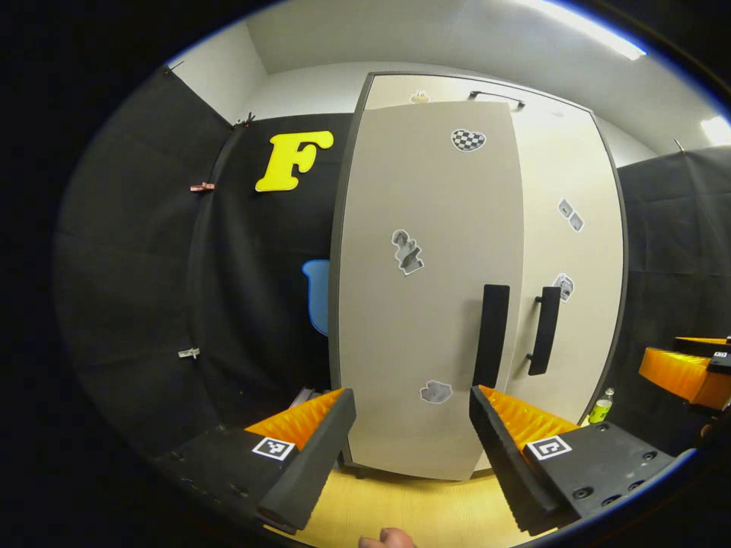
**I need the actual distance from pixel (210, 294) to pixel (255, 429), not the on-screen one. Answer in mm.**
About 931 millimetres.

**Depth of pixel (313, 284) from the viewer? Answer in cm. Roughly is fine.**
90 centimetres from the camera.

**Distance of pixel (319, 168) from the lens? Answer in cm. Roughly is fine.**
Around 89 centimetres.

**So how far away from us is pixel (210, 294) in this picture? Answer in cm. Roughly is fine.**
It's 83 centimetres away.

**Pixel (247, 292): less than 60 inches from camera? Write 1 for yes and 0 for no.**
1

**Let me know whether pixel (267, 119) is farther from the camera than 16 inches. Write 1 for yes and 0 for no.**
1

